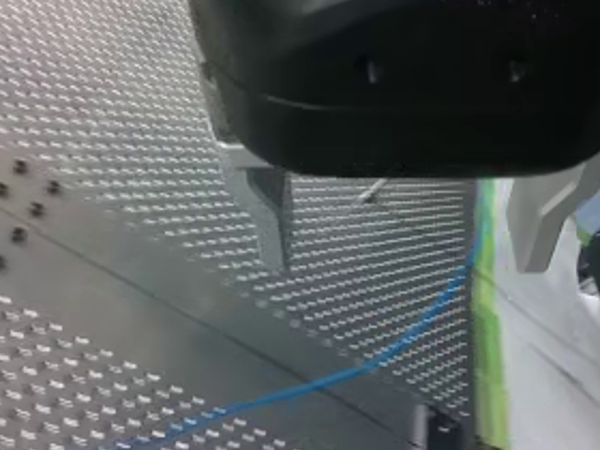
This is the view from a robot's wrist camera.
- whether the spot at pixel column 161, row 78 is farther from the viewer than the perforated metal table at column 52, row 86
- Yes.
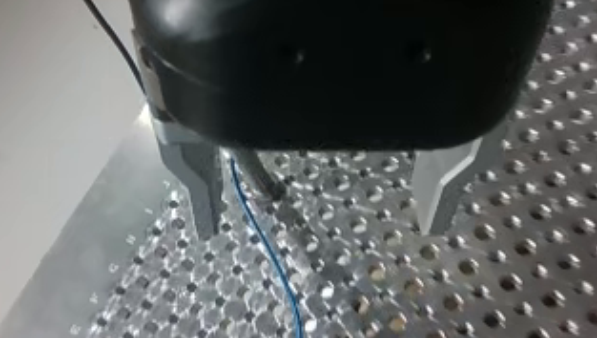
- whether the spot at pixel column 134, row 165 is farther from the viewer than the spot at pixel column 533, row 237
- Yes.
